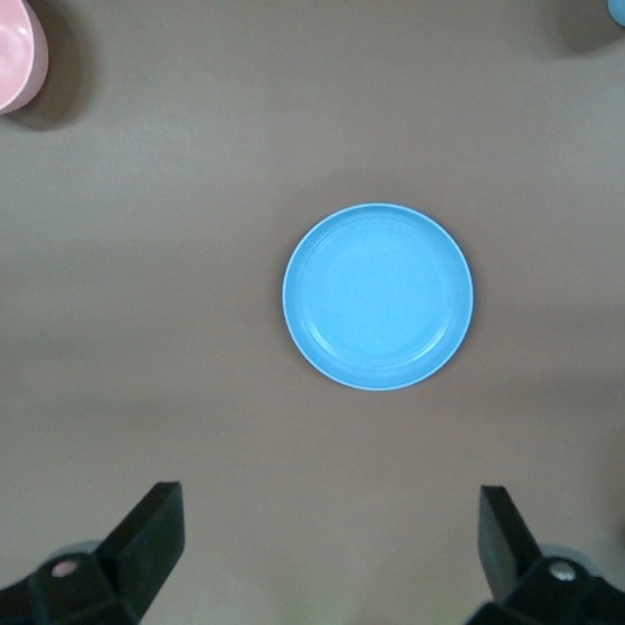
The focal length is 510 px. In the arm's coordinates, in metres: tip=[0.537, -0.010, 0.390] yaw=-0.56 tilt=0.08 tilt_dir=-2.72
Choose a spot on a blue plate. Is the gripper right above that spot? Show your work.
Blue plate: at (379, 283)
Where the gripper would land: (372, 304)
Error right in the image ≈ 0.008 m
Error up in the image ≈ 0.023 m
Image right, in the arm's axes = (cos(yaw), sin(yaw)) = (cos(-0.56), sin(-0.56)) = (0.847, -0.531)
Image up, in the arm's axes = (-sin(yaw), cos(yaw)) = (0.531, 0.847)
Move = error right * image right + error up * image up = 0.008 * (0.847, -0.531) + 0.023 * (0.531, 0.847) = (0.019, 0.015) m
Target = tip + move = (0.537, -0.010) + (0.019, 0.015) = (0.556, 0.005) m
Length of the move = sqrt(0.019^2 + 0.015^2) = 0.024 m
Lined up (within 0.02 m)? 0.024 >= 0.02, so no
